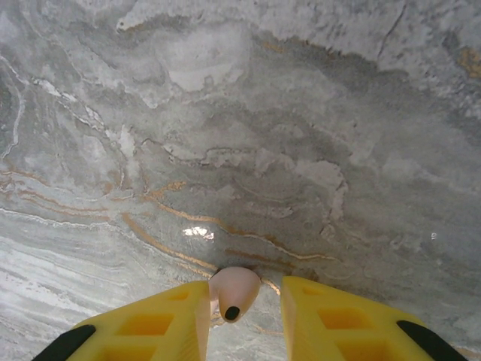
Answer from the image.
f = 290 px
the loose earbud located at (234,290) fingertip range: 8 millimetres
